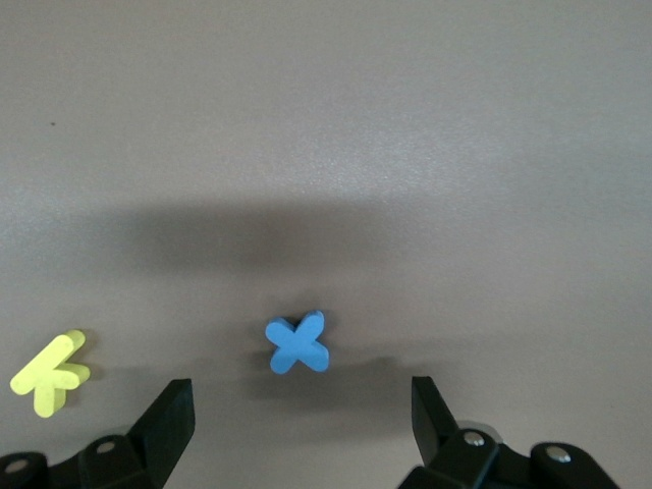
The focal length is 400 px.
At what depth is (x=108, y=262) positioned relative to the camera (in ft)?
0.54

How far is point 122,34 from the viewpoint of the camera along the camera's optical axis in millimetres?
155

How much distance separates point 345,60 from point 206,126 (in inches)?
2.44

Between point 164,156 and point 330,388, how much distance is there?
0.12m

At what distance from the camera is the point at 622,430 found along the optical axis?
17.3 centimetres

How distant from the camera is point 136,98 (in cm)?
15.7

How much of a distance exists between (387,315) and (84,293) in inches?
5.04

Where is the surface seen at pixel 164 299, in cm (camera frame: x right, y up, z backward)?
(-6.9, -2.2, -16.5)

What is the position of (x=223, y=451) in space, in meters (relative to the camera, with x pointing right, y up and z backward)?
(-0.046, -0.090, -0.172)

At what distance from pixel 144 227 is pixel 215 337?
5.5 centimetres

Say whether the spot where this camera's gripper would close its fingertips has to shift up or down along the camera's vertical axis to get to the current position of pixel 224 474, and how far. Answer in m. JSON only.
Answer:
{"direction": "down", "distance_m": 0.041}

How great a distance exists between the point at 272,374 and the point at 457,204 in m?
0.11

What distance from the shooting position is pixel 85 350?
0.17m

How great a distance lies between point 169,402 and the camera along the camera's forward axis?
13.1 centimetres

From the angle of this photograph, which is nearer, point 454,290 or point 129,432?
point 129,432

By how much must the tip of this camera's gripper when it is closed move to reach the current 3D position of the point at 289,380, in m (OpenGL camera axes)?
(-0.006, 0.002, -0.006)

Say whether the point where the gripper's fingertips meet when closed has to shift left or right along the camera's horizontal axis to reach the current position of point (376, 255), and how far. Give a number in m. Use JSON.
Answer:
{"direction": "right", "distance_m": 0.031}

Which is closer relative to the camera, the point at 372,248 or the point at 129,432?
the point at 129,432

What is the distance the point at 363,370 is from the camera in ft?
0.56

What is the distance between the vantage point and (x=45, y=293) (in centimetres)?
16.4

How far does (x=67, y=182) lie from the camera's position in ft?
0.52

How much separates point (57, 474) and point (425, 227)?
14.4 cm

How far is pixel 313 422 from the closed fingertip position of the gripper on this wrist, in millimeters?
19

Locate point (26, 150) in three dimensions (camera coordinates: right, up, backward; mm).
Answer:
(-122, 39, -158)
